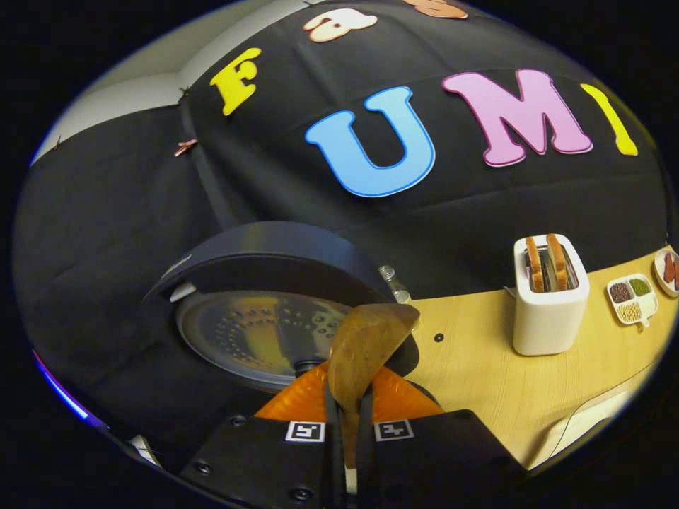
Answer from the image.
At what distance from the camera does the spot at x=510, y=145 appear? A rough figure will do.
36 cm
Can you tell how far the spot at x=507, y=209 is from the camera? A rough figure will do.
44 cm
Between the spot at x=445, y=377 and the spot at x=327, y=137, which is further from where the shot was taken?
the spot at x=327, y=137
depth from camera for the spot at x=367, y=241
A rough figure will do.
64 cm
Say whether the spot at x=282, y=124 sits closer to the lens than the spot at x=440, y=106 does.
nope
Judging from the image, how far is the spot at x=367, y=241 from the spot at x=440, y=106? A rough figure will do.
46 cm
The spot at x=507, y=209 from the spot at x=282, y=124, distance? A rough figure will do.
68 cm
